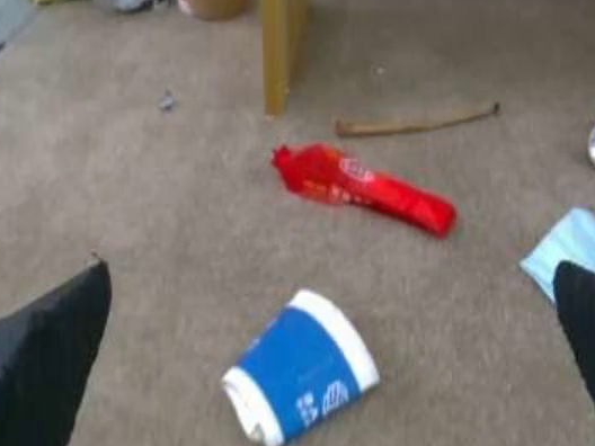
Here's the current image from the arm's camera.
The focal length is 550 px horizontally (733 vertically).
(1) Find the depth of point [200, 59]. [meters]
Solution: 0.988 m
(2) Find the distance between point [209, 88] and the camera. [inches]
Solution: 35.9 in
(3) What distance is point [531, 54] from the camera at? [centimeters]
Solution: 95.8 cm
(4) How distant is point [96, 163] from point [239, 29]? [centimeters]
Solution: 41.3 cm
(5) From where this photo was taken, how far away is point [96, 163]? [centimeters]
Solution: 77.0 cm
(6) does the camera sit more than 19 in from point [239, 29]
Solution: yes
